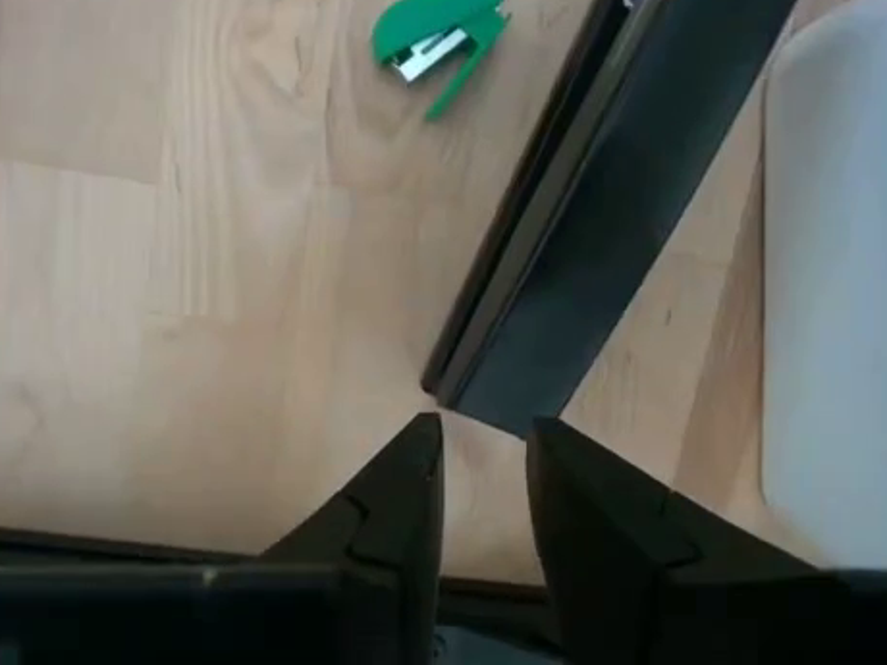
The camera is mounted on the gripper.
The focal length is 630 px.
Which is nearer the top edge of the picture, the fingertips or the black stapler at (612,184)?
the black stapler at (612,184)
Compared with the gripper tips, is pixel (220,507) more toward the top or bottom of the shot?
bottom
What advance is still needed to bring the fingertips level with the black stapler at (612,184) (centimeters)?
5.6
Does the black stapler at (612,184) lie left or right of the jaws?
right
